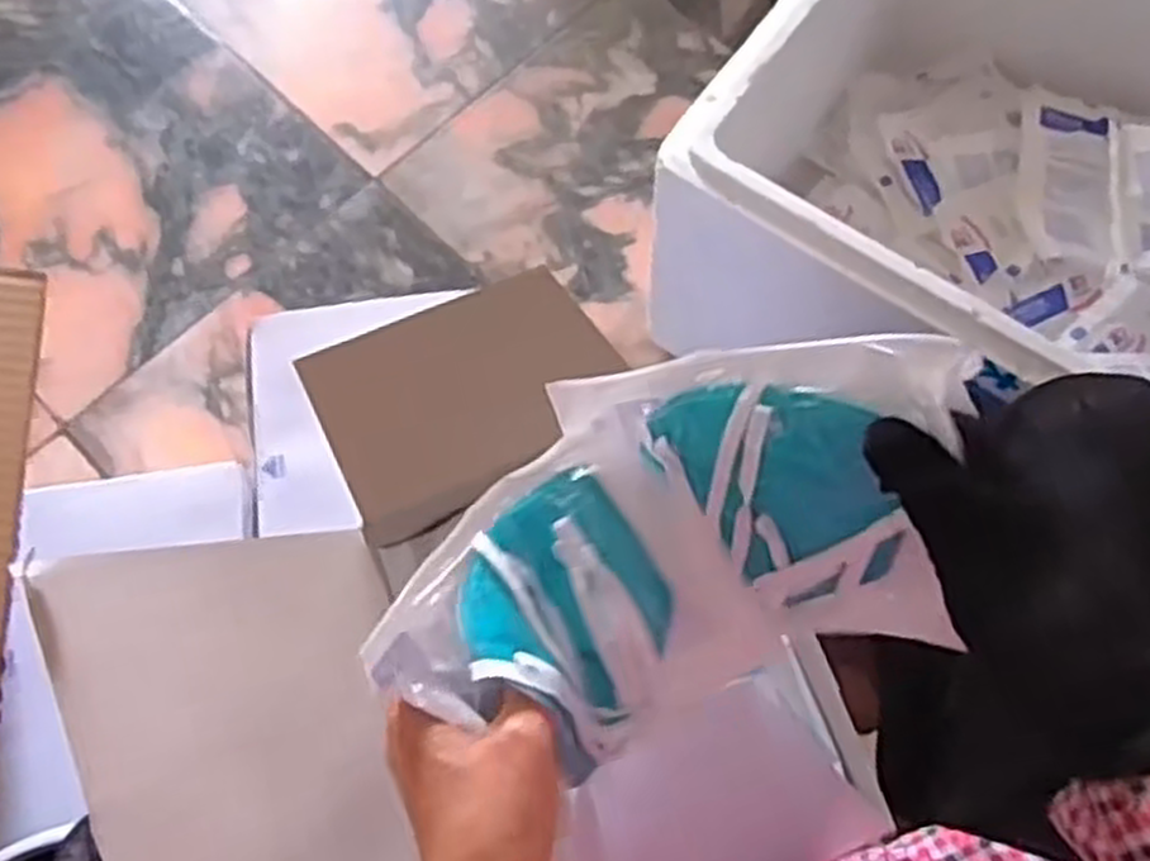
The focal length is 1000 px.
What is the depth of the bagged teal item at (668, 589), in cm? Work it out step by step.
Edge pixels: (362, 656), (962, 444)
Actual size ≈ 25.2 cm
Size in pixels = √((962 − 362)² + (656 − 444)²) = 636 px
Depth = focal length × actual size / size in pixels = 1000 × 25.2 / 636 = 39.6 cm
